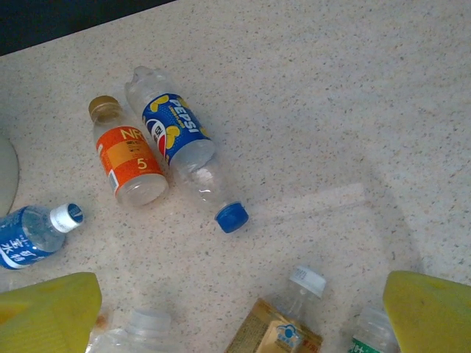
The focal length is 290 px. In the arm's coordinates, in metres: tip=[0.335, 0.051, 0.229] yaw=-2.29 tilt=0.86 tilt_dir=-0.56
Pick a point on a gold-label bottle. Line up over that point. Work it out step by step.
Gold-label bottle: at (283, 331)
Spot straight below the gripper: (280, 292)
Error right in the image ≈ 0.004 m
Error up in the image ≈ -0.029 m
Image right, in the arm's axes = (cos(yaw), sin(yaw)) = (cos(-2.29), sin(-2.29)) = (-0.659, -0.752)
Image up, in the arm's axes = (-sin(yaw), cos(yaw)) = (0.752, -0.659)
Move = error right · image right + error up · image up = 0.004 · (-0.659, -0.752) + (-0.029) · (0.752, -0.659) = (-0.024, 0.016) m
Goal = tip + move = (0.335, 0.051) + (-0.024, 0.016) = (0.311, 0.067) m
Distance to move = √((-0.024)² + 0.016²) = 0.029 m
Lined up already (within 0.02 m)? 0.029 ≥ 0.02, so no
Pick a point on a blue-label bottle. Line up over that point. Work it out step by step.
Blue-label bottle: at (29, 232)
Spot straight below the gripper: (280, 292)
Error right in the image ≈ -0.263 m
Error up in the image ≈ 0.062 m
Image right, in the arm's axes = (cos(yaw), sin(yaw)) = (cos(-2.29), sin(-2.29)) = (-0.659, -0.752)
Image up, in the arm's axes = (-sin(yaw), cos(yaw)) = (0.752, -0.659)
Move = error right · image right + error up · image up = -0.263 · (-0.659, -0.752) + 0.062 · (0.752, -0.659) = (0.220, 0.157) m
Goal = tip + move = (0.335, 0.051) + (0.220, 0.157) = (0.555, 0.208) m
Distance to move = √(0.220² + 0.157²) = 0.270 m
Lined up already (within 0.02 m)? 0.270 ≥ 0.02, so no
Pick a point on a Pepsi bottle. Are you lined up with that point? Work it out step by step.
Pepsi bottle: at (180, 140)
Spot straight below the gripper: (280, 292)
Error right in the image ≈ -0.091 m
Error up in the image ≈ 0.150 m
Image right, in the arm's axes = (cos(yaw), sin(yaw)) = (cos(-2.29), sin(-2.29)) = (-0.659, -0.752)
Image up, in the arm's axes = (-sin(yaw), cos(yaw)) = (0.752, -0.659)
Move = error right · image right + error up · image up = -0.091 · (-0.659, -0.752) + 0.150 · (0.752, -0.659) = (0.173, -0.030) m
Goal = tip + move = (0.335, 0.051) + (0.173, -0.030) = (0.508, 0.021) m
Distance to move = √(0.173² + (-0.030)²) = 0.176 m
Lined up (within 0.02 m)? 0.176 ≥ 0.02, so no
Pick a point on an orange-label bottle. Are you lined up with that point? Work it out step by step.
Orange-label bottle: at (129, 158)
Spot straight below the gripper: (280, 292)
Error right in the image ≈ -0.151 m
Error up in the image ≈ 0.136 m
Image right, in the arm's axes = (cos(yaw), sin(yaw)) = (cos(-2.29), sin(-2.29)) = (-0.659, -0.752)
Image up, in the arm's axes = (-sin(yaw), cos(yaw)) = (0.752, -0.659)
Move = error right · image right + error up · image up = -0.151 · (-0.659, -0.752) + 0.136 · (0.752, -0.659) = (0.202, 0.024) m
Goal = tip + move = (0.335, 0.051) + (0.202, 0.024) = (0.537, 0.075) m
Distance to move = √(0.202² + 0.024²) = 0.203 m
Lined up (within 0.02 m)? 0.203 ≥ 0.02, so no
